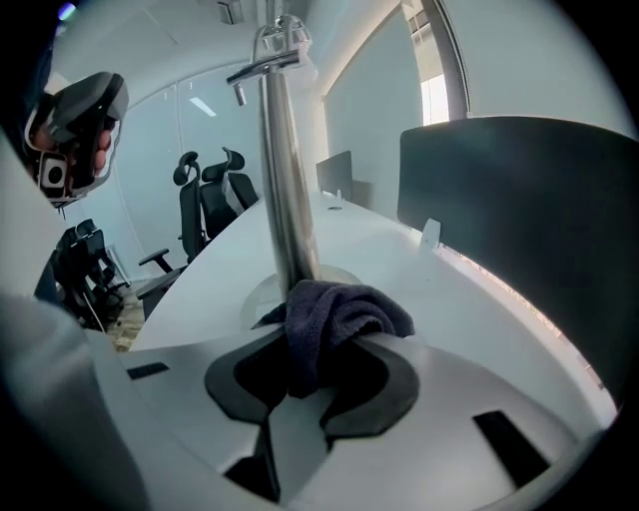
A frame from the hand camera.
Find the distance between the spot at pixel 338,144 and the camera. Use a full sentence.
From the viewpoint of this photo, the spot at pixel 338,144 is 113.4 centimeters away.
Find the distance between the spot at pixel 290,121 and the camera. Use a full sentence.
From the viewpoint of this photo, the spot at pixel 290,121 is 9.7 centimeters away.
Find the distance between the spot at pixel 186,207 and the camera. Use a full sentence.
From the viewpoint of this photo, the spot at pixel 186,207 is 72.7 centimeters away.
Find the distance between the spot at pixel 307,321 and the camera. Use a full sentence.
From the viewpoint of this photo, the spot at pixel 307,321 is 8.5 centimeters away.
Find the distance between the spot at pixel 372,347 and the camera. Use a full sentence.
From the viewpoint of this photo, the spot at pixel 372,347 is 6.8 centimeters away.
